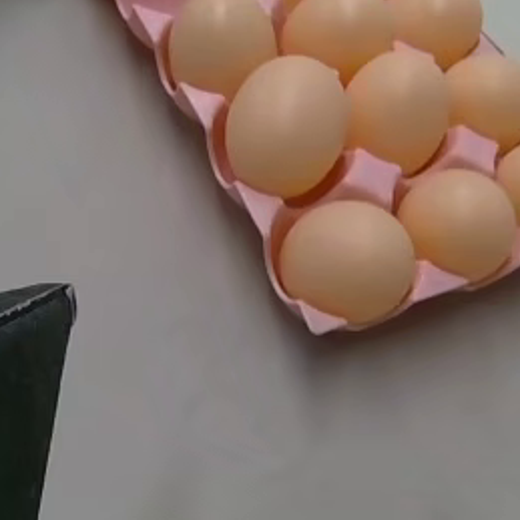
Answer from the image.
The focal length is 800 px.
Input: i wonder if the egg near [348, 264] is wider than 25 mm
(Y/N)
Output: Y
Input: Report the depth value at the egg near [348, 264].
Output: Measured from the camera, the egg near [348, 264] is 9.6 in away.
